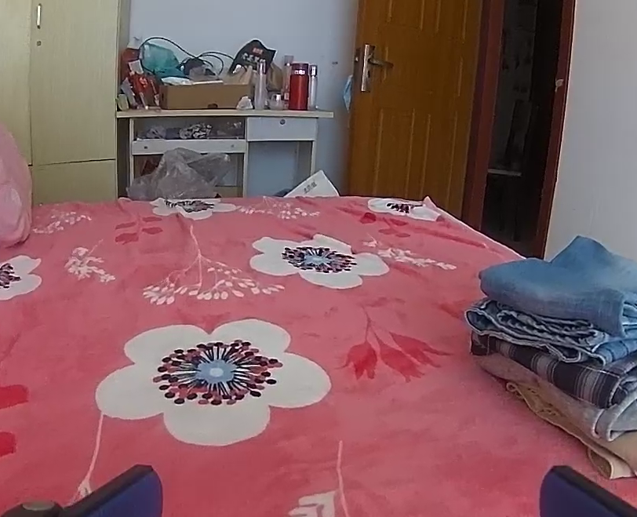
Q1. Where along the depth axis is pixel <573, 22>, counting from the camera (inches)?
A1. 76.8 in

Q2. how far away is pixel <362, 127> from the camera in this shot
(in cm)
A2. 244.1 cm

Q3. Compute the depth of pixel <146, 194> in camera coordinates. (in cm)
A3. 213.3 cm

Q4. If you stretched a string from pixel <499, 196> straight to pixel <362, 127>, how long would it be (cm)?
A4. 112.0 cm

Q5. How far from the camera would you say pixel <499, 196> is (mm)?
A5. 3175 mm

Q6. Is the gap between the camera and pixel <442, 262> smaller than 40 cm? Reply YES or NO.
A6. NO

